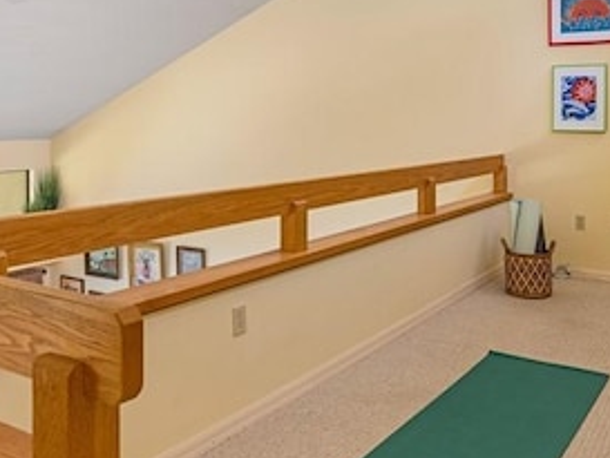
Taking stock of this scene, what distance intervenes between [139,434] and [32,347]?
4.46 ft

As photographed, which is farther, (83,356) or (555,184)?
(555,184)

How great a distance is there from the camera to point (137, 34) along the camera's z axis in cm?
585

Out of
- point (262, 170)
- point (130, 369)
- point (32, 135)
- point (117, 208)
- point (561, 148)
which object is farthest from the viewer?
point (32, 135)

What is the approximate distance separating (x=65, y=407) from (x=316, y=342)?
2106 mm

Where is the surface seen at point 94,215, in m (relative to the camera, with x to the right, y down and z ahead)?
(-0.65, -0.05, 2.19)

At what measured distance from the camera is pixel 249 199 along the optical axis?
8.81ft

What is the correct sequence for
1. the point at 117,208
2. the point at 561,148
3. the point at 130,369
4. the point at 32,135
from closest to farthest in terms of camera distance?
the point at 130,369 < the point at 117,208 < the point at 561,148 < the point at 32,135

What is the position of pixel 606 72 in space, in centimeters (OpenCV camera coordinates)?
(211, -109, 422)

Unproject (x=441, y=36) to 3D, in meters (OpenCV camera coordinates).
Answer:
(1.09, -1.53, 4.93)

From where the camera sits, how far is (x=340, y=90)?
18.2 feet

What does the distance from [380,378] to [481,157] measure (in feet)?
7.67

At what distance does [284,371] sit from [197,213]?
2.69 ft

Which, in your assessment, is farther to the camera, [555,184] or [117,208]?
[555,184]

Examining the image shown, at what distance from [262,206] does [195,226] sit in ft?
1.21

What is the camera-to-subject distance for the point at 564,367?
9.93ft

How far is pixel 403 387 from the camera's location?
2923 mm

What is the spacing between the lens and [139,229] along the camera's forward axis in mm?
2310

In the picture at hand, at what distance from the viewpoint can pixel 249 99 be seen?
20.1ft

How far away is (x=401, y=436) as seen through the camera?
250cm

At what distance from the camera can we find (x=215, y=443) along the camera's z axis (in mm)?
2523

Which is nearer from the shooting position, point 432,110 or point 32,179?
point 432,110

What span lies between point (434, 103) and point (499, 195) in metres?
0.95
